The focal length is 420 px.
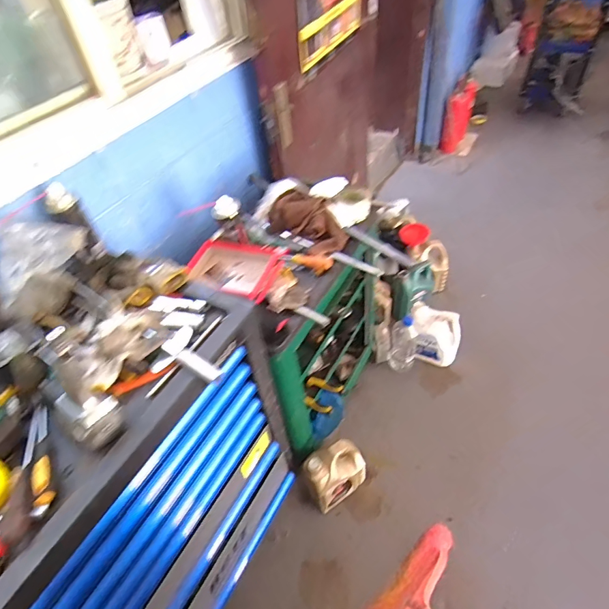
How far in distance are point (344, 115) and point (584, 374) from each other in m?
1.457

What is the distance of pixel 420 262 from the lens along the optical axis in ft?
6.524

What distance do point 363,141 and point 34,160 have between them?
1634mm

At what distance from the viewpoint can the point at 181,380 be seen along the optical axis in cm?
71.5

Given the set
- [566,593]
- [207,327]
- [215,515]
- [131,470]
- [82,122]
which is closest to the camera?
[131,470]

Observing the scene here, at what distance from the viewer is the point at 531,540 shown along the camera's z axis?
1.353m

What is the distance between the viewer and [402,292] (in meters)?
1.983

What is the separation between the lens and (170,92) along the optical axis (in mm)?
1114

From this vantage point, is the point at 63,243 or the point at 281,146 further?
the point at 281,146

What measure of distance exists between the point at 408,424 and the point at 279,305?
84.9 cm

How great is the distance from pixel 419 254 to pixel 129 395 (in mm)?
1596

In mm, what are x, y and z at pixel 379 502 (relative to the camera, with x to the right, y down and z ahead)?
(267, 705, 1458)

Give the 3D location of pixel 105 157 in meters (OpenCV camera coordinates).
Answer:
(-0.471, -0.345, 0.988)

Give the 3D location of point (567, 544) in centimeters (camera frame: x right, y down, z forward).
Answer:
(85.4, 78.2, 133.4)

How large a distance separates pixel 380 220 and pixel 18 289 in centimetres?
172.3

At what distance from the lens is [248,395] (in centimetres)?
94.3

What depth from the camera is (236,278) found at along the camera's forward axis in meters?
1.094

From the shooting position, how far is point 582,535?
133.7 cm

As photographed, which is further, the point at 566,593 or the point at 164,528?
the point at 566,593

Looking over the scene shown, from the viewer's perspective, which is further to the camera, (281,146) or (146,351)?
(281,146)

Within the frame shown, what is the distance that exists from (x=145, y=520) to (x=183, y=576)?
0.309 metres

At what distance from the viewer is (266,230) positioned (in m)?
1.253

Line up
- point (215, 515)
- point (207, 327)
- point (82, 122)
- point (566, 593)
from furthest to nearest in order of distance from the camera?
1. point (566, 593)
2. point (215, 515)
3. point (82, 122)
4. point (207, 327)
